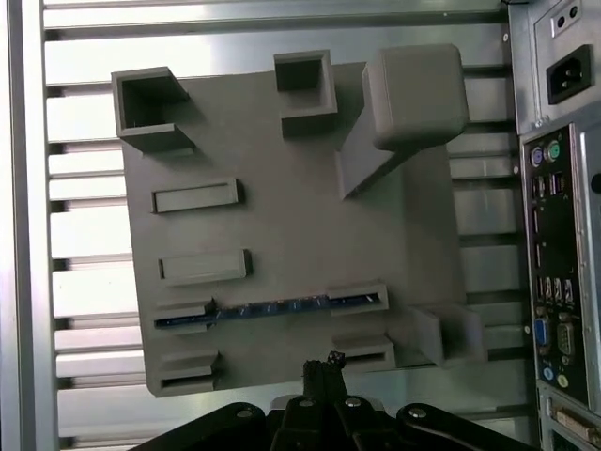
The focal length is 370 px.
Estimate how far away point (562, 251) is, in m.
0.215
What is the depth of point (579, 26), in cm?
21.3
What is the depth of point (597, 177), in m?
0.187
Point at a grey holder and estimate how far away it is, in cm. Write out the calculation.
Position in the image: (146, 93)
Edge pixels: (148, 68), (157, 151)
Size in pixels = sqrt((157 - 148)^2 + (151 - 68)^2) = 83 px
True size: about 5.0 cm
Distance = focal length * true size / size in pixels = 370 * 5.0 / 83 = 22.3 cm
